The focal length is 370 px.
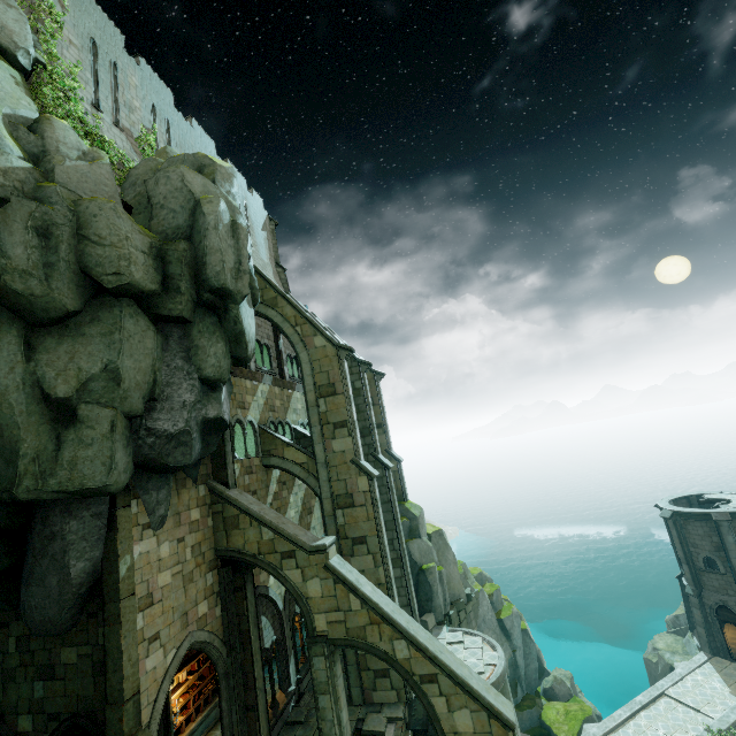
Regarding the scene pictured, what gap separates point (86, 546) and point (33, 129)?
12.4 meters

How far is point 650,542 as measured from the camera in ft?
261

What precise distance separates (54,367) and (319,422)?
1070 cm

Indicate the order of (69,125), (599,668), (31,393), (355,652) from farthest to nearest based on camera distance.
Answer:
(599,668) > (355,652) > (69,125) > (31,393)

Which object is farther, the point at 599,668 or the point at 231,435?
the point at 599,668

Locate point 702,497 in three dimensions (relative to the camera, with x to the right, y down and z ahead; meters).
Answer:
(27.70, 10.73, 30.52)

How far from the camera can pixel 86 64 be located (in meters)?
15.0

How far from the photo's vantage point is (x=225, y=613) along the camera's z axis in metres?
13.5

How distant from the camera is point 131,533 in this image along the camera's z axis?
10883 mm

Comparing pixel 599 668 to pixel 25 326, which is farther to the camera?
pixel 599 668

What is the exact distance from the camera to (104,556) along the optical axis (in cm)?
1042

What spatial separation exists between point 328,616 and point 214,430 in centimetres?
760

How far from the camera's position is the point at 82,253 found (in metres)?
10.1

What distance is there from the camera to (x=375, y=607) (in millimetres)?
12266

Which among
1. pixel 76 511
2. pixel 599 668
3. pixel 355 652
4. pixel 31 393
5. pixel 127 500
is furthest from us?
pixel 599 668

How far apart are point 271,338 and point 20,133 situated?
14.8 metres

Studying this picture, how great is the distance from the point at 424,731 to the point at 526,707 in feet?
47.0

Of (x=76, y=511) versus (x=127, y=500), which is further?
(x=127, y=500)

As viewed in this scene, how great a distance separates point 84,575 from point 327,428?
33.7 ft

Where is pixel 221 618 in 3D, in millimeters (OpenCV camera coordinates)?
(-5391, 9197, 13531)

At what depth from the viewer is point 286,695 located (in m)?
16.1

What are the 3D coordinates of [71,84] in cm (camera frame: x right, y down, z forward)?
(-1110, -1063, 1380)

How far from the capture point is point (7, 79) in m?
11.3
